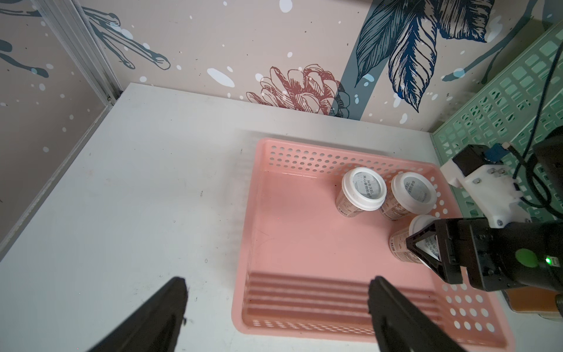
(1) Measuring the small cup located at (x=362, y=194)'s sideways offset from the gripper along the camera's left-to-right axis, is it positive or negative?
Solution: positive
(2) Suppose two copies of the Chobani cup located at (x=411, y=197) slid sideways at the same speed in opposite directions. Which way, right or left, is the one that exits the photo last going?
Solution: left
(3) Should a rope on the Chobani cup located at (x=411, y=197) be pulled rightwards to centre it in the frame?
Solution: no
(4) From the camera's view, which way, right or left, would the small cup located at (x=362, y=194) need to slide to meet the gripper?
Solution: left
